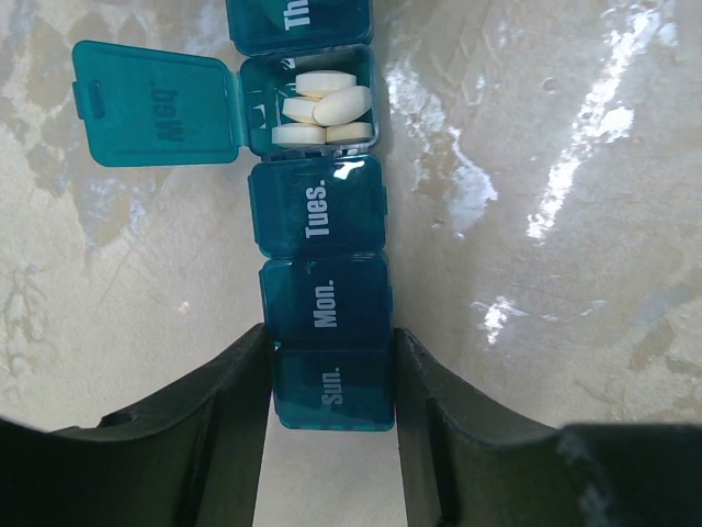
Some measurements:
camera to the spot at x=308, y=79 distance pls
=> Roughly 0.119m from the viewpoint.
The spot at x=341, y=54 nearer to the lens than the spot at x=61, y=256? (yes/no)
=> yes
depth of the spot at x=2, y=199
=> Looks like 0.167m.
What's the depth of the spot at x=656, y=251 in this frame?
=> It's 0.132m away.
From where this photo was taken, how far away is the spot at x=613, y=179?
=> Estimated at 0.130m.
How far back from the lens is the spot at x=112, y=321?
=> Depth: 0.171m.
